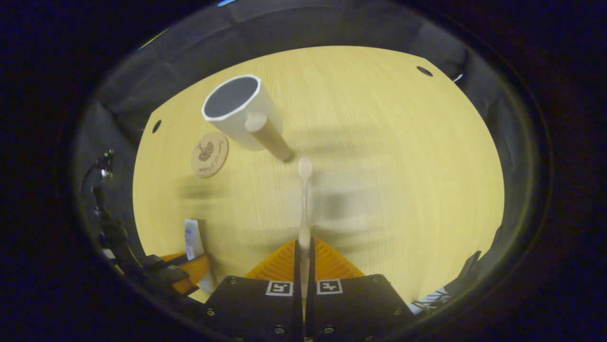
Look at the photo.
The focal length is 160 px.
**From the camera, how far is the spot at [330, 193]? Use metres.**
Along the camera's viewing axis, the spot at [330, 193] is 0.202 metres out.

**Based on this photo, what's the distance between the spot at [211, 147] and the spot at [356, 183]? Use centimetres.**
The distance separating the spot at [211, 147] and the spot at [356, 183] is roughly 26.1 centimetres.

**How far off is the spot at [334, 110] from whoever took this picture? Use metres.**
The distance from the camera to the spot at [334, 110] is 0.228 metres.

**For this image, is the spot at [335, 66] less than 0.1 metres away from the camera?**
No

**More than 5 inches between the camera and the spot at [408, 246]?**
Yes

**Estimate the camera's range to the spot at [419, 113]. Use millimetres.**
The spot at [419, 113] sits 206 millimetres from the camera.

